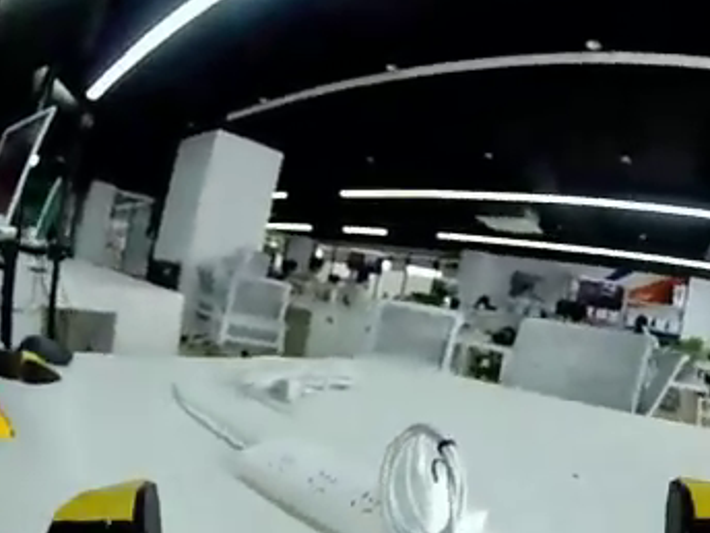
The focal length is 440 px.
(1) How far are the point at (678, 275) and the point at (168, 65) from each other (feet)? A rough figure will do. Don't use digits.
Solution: Nineteen feet.
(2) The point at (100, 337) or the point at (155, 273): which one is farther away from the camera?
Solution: The point at (155, 273).
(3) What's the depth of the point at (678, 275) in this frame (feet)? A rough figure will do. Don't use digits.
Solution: Twelve feet.
